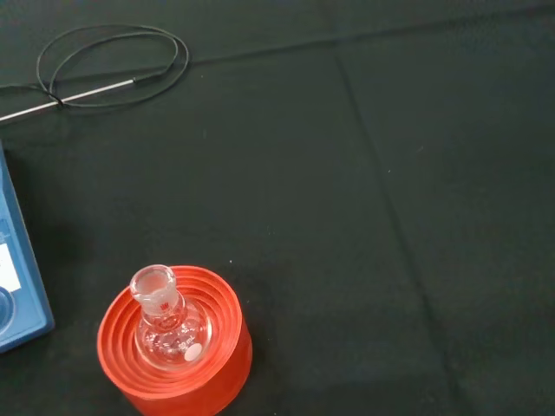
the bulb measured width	43 mm.
